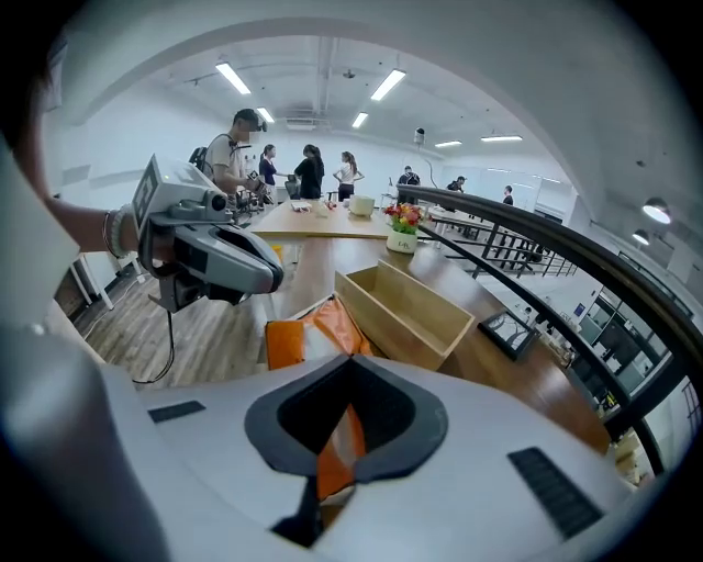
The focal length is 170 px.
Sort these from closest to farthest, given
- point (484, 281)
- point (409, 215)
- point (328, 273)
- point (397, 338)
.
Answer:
1. point (397, 338)
2. point (328, 273)
3. point (409, 215)
4. point (484, 281)

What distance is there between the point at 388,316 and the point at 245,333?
1.156 metres

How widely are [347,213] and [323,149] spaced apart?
4665 mm

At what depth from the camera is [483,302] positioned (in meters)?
0.397

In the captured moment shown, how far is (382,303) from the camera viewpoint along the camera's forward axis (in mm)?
353

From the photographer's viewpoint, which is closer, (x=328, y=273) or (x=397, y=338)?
(x=397, y=338)

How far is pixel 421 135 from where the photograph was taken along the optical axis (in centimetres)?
90.9

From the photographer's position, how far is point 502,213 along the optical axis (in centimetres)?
42.6

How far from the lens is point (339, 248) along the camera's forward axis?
60.7cm

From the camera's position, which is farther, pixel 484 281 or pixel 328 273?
pixel 484 281

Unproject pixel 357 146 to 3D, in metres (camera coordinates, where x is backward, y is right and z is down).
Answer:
(-4.222, 0.079, -3.949)

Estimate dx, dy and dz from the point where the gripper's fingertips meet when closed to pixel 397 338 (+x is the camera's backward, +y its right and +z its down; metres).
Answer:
(-0.119, 0.067, 0.034)

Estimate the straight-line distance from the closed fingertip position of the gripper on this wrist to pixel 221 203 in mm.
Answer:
189

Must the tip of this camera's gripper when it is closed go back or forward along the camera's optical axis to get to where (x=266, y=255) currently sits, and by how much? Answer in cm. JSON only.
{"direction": "forward", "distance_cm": 3.1}

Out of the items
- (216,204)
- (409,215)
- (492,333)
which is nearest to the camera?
(216,204)

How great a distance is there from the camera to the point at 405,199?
1.105m

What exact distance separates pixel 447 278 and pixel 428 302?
0.274 m

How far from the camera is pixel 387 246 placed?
667mm

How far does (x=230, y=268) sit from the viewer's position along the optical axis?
10.6 centimetres

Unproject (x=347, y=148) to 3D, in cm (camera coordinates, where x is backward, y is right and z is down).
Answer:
(-424.0, -21.7, -387.7)

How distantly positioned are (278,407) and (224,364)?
3.693ft

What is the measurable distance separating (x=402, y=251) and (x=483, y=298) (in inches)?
13.03

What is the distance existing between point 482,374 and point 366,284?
0.928ft

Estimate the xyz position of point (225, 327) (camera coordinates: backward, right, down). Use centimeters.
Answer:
(-99.5, -93.1, 36.0)

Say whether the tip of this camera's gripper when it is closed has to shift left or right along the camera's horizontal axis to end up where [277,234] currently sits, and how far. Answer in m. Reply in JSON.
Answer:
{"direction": "left", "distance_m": 0.332}

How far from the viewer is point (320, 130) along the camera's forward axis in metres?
3.947

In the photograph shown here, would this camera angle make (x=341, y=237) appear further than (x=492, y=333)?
Yes
